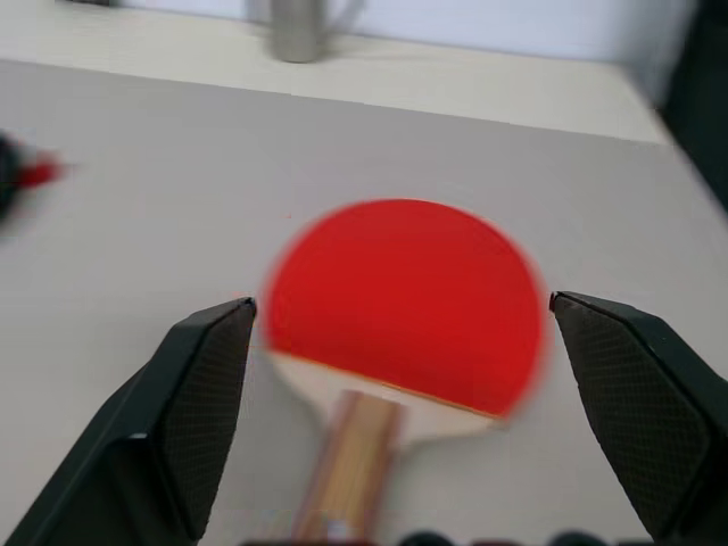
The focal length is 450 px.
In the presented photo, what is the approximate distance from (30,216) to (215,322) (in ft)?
0.939

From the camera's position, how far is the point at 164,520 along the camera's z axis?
2.60 inches

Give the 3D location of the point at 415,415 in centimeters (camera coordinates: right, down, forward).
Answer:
(2.8, 7.0, 22.0)

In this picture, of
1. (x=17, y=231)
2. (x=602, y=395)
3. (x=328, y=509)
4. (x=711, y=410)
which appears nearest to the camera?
(x=711, y=410)

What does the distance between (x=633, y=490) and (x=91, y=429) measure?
8.5cm

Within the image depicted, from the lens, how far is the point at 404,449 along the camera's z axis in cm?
20.9

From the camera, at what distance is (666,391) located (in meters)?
0.067

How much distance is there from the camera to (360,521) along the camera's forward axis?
17.9 cm

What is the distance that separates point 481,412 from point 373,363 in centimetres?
5.9

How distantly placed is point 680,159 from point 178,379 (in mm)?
500

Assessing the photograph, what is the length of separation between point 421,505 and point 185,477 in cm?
15.3

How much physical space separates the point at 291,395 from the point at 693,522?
18.1 cm

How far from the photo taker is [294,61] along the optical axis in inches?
19.76

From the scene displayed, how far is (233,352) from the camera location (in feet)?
0.293

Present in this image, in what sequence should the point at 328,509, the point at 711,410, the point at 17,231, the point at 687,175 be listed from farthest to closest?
1. the point at 687,175
2. the point at 17,231
3. the point at 328,509
4. the point at 711,410

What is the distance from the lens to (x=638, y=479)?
7.3 centimetres

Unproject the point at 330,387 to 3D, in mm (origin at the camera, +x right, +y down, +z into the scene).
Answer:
(-14, 58, 228)

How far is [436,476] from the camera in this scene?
0.658 ft

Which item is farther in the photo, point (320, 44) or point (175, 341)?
point (320, 44)

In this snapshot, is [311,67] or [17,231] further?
[311,67]

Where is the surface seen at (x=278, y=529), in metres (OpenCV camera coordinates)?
(-0.033, 0.105, 0.182)

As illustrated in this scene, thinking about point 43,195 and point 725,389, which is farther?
point 43,195

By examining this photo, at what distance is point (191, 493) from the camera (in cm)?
6.7
